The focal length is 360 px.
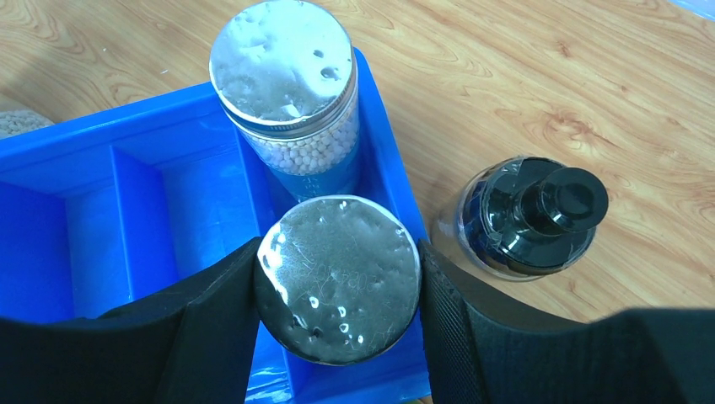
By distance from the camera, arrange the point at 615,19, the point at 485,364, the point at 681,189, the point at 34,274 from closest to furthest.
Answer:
the point at 485,364 < the point at 34,274 < the point at 681,189 < the point at 615,19

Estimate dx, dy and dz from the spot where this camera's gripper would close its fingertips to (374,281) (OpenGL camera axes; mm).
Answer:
(13, -7, 31)

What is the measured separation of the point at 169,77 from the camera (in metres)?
0.318

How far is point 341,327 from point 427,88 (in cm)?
23.9

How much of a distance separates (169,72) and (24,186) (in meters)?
0.141

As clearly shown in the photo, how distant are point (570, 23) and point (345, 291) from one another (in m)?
0.325

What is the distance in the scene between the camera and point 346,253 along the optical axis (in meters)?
0.121

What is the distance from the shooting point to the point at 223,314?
0.100 meters

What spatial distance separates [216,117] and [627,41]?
33.7 centimetres

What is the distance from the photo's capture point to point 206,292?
9.1 centimetres

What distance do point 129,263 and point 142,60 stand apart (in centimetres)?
20.3

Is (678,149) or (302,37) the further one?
(678,149)

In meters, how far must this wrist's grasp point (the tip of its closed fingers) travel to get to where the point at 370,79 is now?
0.113

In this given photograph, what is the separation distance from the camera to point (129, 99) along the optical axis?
0.316 meters

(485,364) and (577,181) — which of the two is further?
(577,181)

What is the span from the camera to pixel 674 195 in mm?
272

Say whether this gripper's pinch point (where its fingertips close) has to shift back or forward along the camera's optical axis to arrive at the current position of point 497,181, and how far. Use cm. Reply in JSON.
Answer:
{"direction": "forward", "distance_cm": 2.1}

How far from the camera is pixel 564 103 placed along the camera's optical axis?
0.293 meters

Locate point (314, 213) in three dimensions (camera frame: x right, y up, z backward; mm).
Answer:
(-14, -5, -126)

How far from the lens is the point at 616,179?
0.277 meters

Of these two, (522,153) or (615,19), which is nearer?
(522,153)

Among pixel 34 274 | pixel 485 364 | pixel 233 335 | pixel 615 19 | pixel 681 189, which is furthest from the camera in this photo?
pixel 615 19

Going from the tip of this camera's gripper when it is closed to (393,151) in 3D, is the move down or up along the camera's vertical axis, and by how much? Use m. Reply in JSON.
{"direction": "up", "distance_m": 0.046}

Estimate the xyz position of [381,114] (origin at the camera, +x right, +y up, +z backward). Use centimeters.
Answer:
(1.6, 4.9, -20.9)

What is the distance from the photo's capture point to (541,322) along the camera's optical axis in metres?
0.066

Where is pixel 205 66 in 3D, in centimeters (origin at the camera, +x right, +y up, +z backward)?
(-13.2, 11.7, -31.9)

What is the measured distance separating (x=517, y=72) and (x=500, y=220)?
7.66 inches
